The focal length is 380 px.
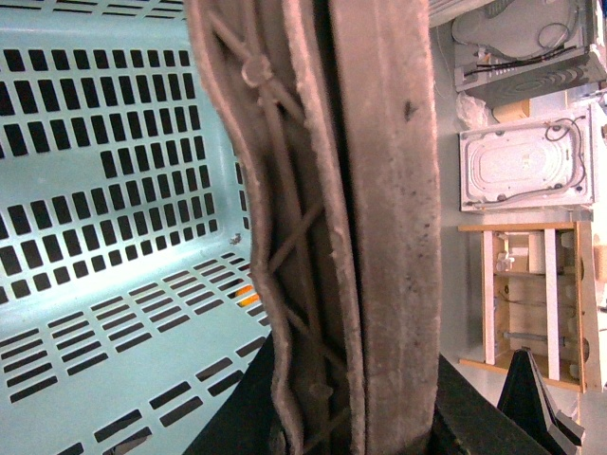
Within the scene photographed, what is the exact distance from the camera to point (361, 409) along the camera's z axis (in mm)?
63

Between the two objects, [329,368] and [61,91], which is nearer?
[329,368]

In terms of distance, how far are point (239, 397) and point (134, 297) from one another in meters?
0.264

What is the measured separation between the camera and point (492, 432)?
0.206 ft

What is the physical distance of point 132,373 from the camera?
0.235m

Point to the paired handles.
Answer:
(371, 218)

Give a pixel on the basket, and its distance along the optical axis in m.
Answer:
[104,190], 0.301 m

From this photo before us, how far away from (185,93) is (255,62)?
0.938 ft

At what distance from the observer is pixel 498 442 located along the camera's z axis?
61mm

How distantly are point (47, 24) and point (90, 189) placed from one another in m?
0.114

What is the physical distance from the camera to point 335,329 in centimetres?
7.0

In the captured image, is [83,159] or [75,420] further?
[83,159]

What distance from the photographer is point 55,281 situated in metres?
0.291

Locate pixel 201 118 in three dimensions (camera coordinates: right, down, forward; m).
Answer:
(-0.091, -0.102, 0.338)

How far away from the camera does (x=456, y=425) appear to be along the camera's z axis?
6.5cm

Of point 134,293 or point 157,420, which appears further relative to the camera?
point 134,293

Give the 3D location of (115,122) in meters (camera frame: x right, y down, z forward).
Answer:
(-0.146, -0.085, 0.292)

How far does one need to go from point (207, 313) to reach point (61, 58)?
20.7 centimetres

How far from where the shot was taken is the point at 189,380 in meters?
0.229
